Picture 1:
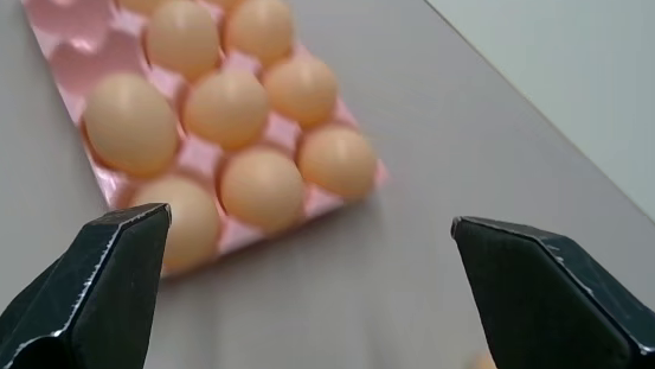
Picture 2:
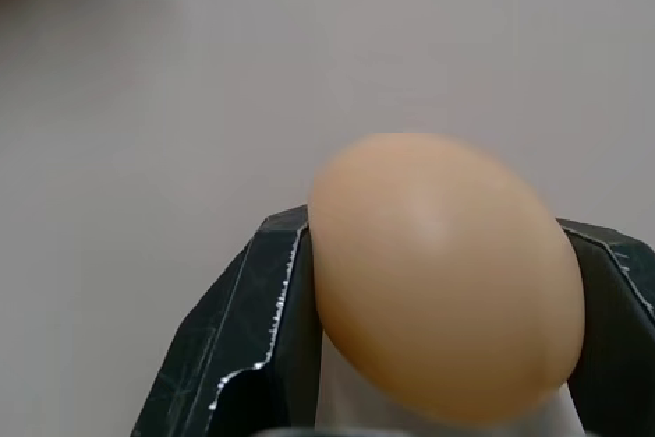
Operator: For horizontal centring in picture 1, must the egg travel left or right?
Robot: right
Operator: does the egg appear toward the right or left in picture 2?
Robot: right
